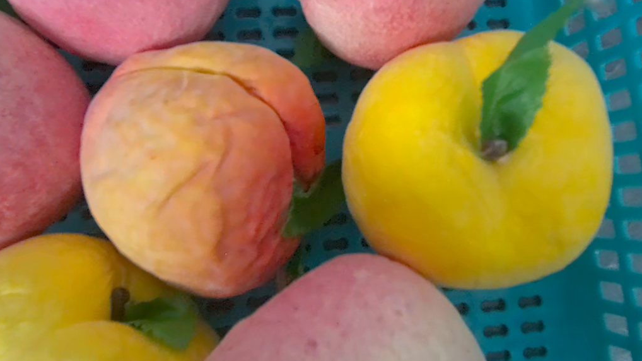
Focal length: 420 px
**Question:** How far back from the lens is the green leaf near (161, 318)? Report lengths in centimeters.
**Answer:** 11.4 cm

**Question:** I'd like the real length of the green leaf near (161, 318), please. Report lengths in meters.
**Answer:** 0.017 m

